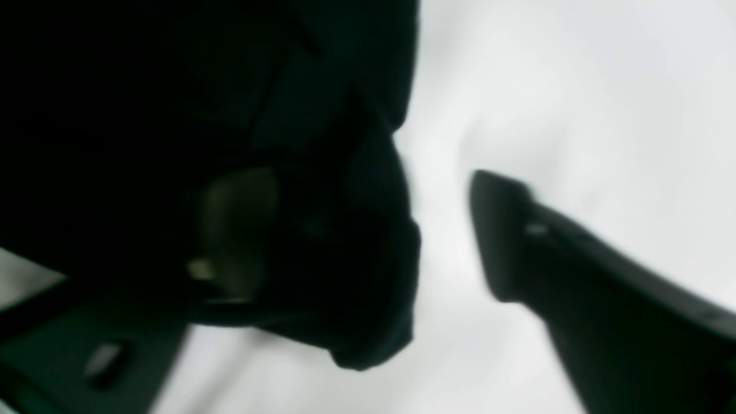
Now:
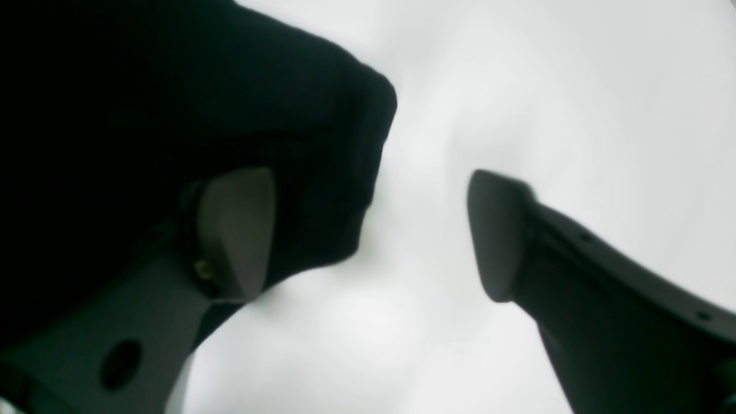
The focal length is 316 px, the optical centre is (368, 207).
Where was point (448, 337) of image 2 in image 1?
[646, 112]
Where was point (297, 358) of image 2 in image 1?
[500, 124]
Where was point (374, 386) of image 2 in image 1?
[574, 157]
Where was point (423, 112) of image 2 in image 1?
out of view
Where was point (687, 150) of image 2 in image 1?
out of view
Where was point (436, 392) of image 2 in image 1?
[637, 169]
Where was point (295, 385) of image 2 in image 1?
[501, 150]
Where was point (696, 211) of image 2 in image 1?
out of view
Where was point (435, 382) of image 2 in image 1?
[635, 158]
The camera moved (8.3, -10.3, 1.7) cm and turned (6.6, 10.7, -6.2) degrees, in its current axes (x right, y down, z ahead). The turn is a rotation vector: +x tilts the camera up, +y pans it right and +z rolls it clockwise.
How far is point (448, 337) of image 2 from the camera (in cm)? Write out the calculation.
Same point in image 1: (646, 112)
Lens distortion: small
With the camera's turn undone = (646, 112) rotated by (-6.6, -10.7, 6.2) degrees = (556, 183)
Disparity in y = 183 − 337 = -154 px
Pixels from centre = 183 − 207 = -24 px
Depth = (focal length × move down − pixels from centre × move ahead) ÷ disparity = (316 × (-10.3) − (-24) × 1.7) ÷ (-154) = (-3254.8 − (-40.8)) ÷ (-154) = -3214 ÷ (-154) = 20.9 cm
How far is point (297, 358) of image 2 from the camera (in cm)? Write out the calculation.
Same point in image 1: (500, 124)
Lens distortion: small
With the camera's turn undone = (500, 124) rotated by (-6.6, -10.7, 6.2) degrees = (439, 176)
Disparity in y = 176 − 358 = -182 px
Pixels from centre = 176 − 207 = -31 px
Depth = (focal length × move down − pixels from centre × move ahead) ÷ disparity = (316 × (-10.3) − (-31) × 1.7) ÷ (-182) = (-3254.8 − (-52.7)) ÷ (-182) = -3202.1 ÷ (-182) = 17.6 cm
